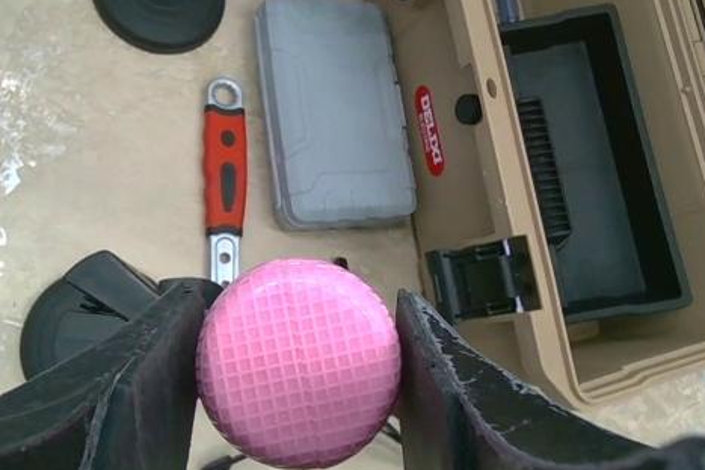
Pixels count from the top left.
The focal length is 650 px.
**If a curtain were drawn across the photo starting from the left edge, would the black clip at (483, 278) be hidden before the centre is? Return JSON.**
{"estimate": "no"}

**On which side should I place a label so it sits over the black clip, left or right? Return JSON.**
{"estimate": "right"}

